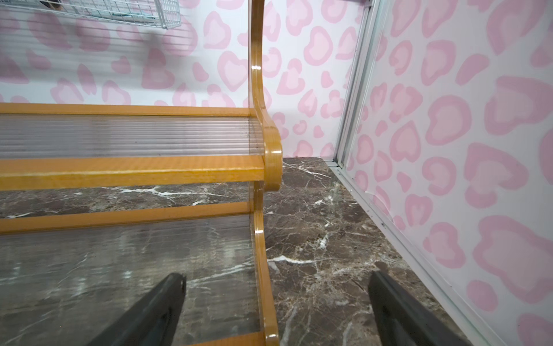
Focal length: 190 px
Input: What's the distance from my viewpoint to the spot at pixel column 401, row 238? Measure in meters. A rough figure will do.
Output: That's 0.35 m.
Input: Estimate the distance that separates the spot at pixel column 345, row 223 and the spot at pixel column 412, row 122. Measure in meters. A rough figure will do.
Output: I get 0.22 m.
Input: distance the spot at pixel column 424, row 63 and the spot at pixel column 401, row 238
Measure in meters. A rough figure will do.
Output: 0.29 m
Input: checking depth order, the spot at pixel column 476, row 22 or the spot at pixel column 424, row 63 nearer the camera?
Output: The nearer one is the spot at pixel column 476, row 22.
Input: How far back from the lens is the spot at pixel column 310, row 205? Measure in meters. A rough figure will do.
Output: I'd say 0.36 m.
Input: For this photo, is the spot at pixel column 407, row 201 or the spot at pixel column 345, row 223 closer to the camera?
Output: Should be the spot at pixel column 345, row 223.
